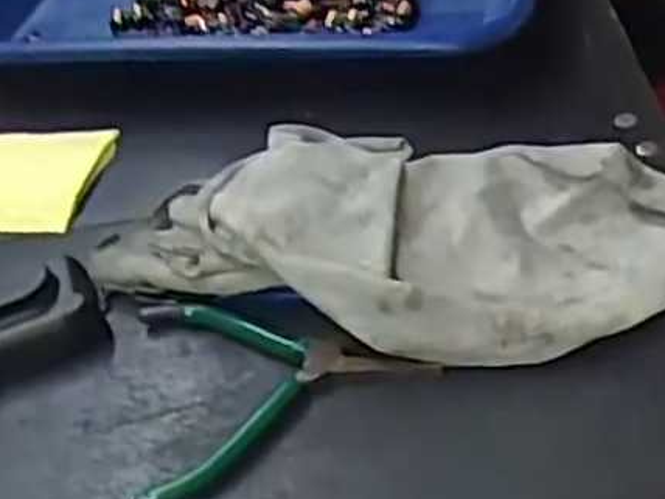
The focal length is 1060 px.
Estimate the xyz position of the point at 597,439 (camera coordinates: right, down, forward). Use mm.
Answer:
(91, 65, 356)

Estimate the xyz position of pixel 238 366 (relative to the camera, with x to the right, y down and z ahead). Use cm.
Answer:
(-3.6, 4.5, 41.4)

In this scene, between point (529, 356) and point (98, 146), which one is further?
point (98, 146)

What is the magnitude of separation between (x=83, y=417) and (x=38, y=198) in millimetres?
143

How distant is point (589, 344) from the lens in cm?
38.0

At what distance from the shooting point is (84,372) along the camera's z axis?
42.9cm

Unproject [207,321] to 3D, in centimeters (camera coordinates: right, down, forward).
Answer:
(-4.9, 2.8, 42.7)

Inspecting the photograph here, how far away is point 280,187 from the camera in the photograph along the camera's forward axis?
0.404 meters

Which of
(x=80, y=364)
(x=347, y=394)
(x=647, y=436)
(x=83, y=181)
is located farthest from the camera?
(x=83, y=181)

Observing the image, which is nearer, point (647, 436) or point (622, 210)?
point (647, 436)

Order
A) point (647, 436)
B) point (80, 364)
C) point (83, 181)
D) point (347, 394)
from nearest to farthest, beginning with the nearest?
point (647, 436)
point (347, 394)
point (80, 364)
point (83, 181)

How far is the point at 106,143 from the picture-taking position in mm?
533

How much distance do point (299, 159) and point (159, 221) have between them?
85 mm

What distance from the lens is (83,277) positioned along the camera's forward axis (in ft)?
1.475

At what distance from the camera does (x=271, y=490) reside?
369 mm

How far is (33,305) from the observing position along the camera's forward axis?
42.8 centimetres

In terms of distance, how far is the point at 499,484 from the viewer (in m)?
0.348

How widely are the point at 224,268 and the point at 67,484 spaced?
3.81 inches

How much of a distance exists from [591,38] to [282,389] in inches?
10.24

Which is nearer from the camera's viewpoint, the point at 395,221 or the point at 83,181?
the point at 395,221

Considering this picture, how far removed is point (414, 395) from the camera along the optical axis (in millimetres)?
385

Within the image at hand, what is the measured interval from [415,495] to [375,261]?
86 millimetres

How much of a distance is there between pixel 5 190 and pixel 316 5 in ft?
0.599
